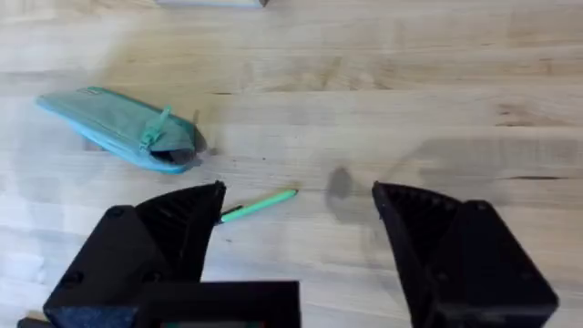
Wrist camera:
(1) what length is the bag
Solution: 213 mm
